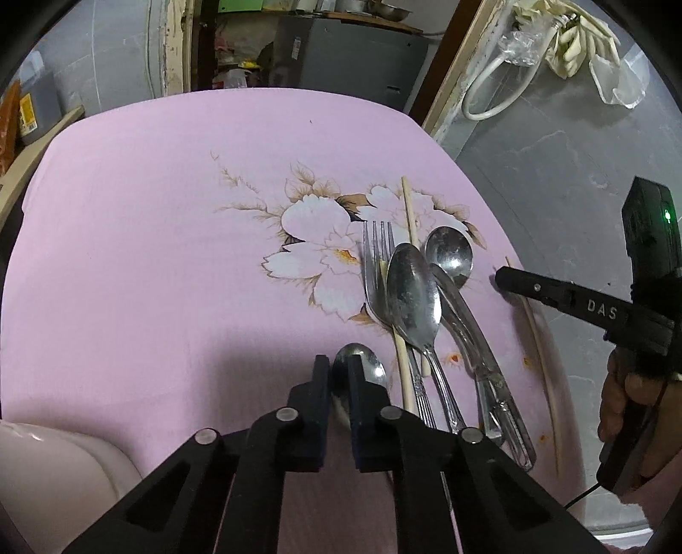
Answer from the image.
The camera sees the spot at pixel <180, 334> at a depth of 122 mm.
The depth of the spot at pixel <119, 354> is 106 mm.
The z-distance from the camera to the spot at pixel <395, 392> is 130 mm.
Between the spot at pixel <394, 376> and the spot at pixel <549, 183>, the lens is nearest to the spot at pixel <394, 376>.
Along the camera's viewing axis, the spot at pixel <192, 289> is 135 mm out.
